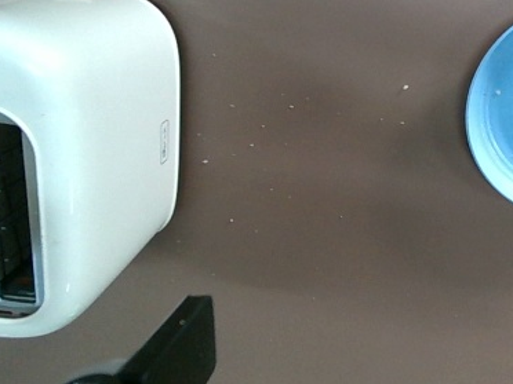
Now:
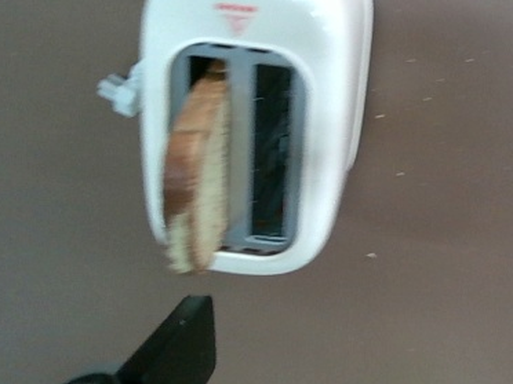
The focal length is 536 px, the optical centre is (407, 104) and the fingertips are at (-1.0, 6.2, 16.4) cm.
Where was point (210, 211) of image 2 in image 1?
out of view
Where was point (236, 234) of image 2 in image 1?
out of view
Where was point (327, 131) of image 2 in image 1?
[61, 193]
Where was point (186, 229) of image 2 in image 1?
out of view
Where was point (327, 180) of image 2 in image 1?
[72, 242]
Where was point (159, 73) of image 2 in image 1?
out of view
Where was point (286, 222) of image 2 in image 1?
[36, 283]
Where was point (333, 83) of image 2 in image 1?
[60, 144]
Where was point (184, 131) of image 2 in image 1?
out of view
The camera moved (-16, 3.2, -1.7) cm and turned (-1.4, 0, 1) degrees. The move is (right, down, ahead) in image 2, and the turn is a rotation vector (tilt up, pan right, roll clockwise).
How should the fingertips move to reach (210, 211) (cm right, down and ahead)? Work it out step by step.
In image 1: out of view, so can't triangulate
Depth by eye ≈ 31.8 cm
Right of the camera = (x - centre x) × depth / focal length = (210 - 407) × 31.8 / 536 = -11.7 cm
Down from the camera = (y - centre y) × depth / focal length = (211 - 104) × 31.8 / 536 = 6.3 cm
Offset = (right, down, depth) - fingertips = (-11.7, 6.3, 31.8) - (-1.0, 6.2, 16.4) = (-10.7, 0.1, 15.4) cm
Would the fingertips close on that exact spot? no
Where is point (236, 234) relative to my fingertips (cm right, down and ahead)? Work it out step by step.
In image 1: out of view, so can't triangulate
Depth by eye ≈ 37.3 cm
Right of the camera = (x - centre x) × depth / focal length = (236 - 407) × 37.3 / 536 = -11.9 cm
Down from the camera = (y - centre y) × depth / focal length = (234 - 104) × 37.3 / 536 = 9.0 cm
Offset = (right, down, depth) - fingertips = (-11.9, 9.0, 37.3) - (-1.0, 6.2, 16.4) = (-10.9, 2.8, 20.9) cm
Would the fingertips close on that exact spot? no
